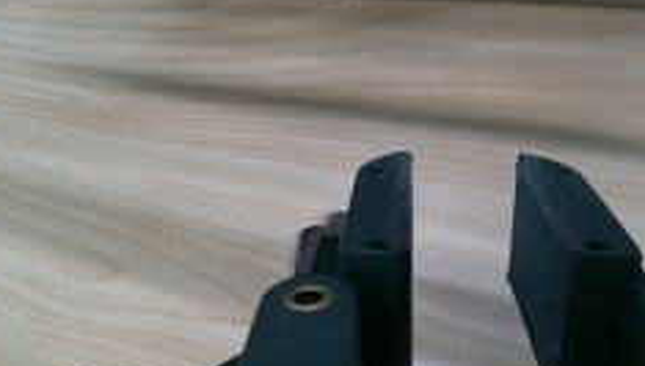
The range from the camera to the point at (x=307, y=28) is 23.2 cm.
The point at (x=119, y=108) is at a depth of 23.0 cm.
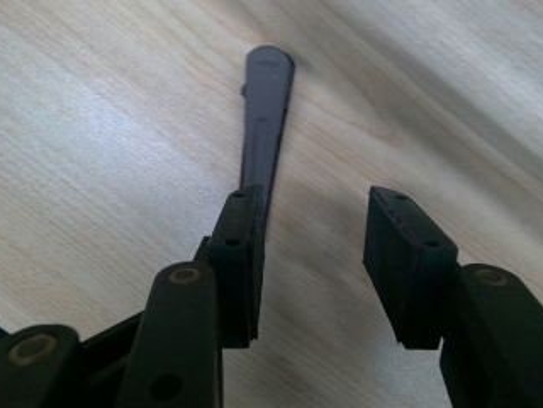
The range from the camera to the point at (x=189, y=92) is 11.6 cm.
The point at (x=139, y=238) is at a depth of 12.6 cm.
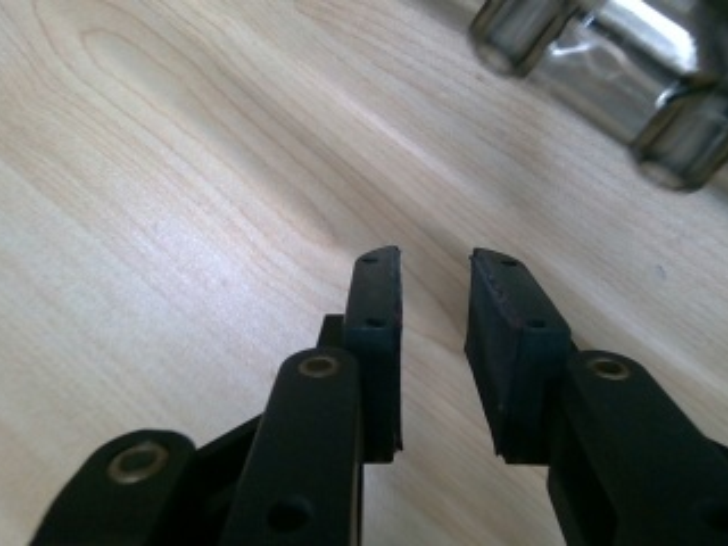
The range from the camera to the point at (x=274, y=187) is 14.5 cm.
The point at (x=558, y=290) is at a depth of 13.1 cm.
